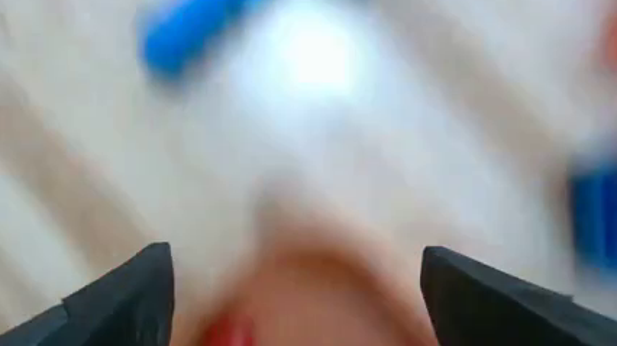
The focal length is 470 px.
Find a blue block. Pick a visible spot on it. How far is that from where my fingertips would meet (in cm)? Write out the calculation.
Where the fingertips would meet: at (304, 262), depth ≈ 10.9 cm
Blue block: at (614, 190), depth ≈ 25.4 cm
Forward = object depth - fingertip depth = 25.4 - 10.9 = 14.5 cm
Right of the fingertips ≈ 18.3 cm
Down from the fingertips ≈ -1.4 cm
Total distance = √(forward² + right² + down²) = √(14.5² + 18.3² + (-1.4)²) = 23.4 cm
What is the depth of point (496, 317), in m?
0.077
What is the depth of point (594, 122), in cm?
27.3
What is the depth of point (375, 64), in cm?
27.6
